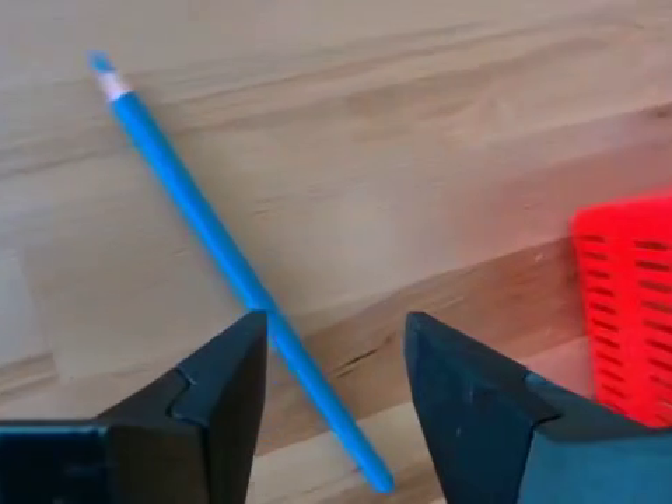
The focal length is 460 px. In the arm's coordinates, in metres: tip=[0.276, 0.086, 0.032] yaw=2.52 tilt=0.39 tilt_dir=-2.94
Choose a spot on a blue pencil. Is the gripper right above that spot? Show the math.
Blue pencil: at (231, 259)
Spot straight below the gripper: (294, 302)
Offset right in the picture ≈ -0.022 m
Offset up in the picture ≈ 0.016 m
Picture right, in the arm's axes = (cos(yaw), sin(yaw)) = (cos(2.52), sin(2.52)) = (-0.813, 0.582)
Picture up, in the arm's axes = (-sin(yaw), cos(yaw)) = (-0.582, -0.813)
Move = offset right × picture right + offset up × picture up = -0.022 × (-0.813, 0.582) + 0.016 × (-0.582, -0.813) = (0.009, -0.026) m
Target = tip + move = (0.276, 0.086) + (0.009, -0.026) = (0.285, 0.060) m
Length of the move = √(0.009² + (-0.026)²) = 0.028 m
Lined up (within 0.02 m)? 0.028 ≥ 0.02, so no
